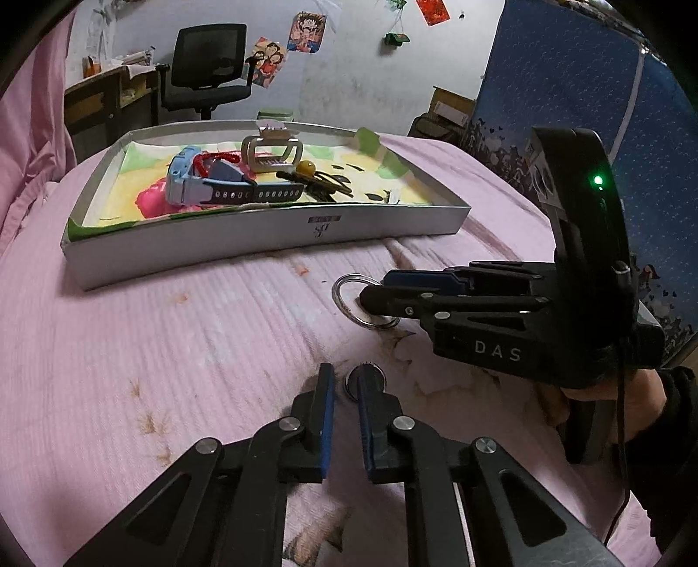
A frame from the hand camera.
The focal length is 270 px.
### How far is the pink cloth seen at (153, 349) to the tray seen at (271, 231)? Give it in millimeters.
Close to 94mm.

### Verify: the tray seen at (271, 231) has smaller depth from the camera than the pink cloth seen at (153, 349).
no

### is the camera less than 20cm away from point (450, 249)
no

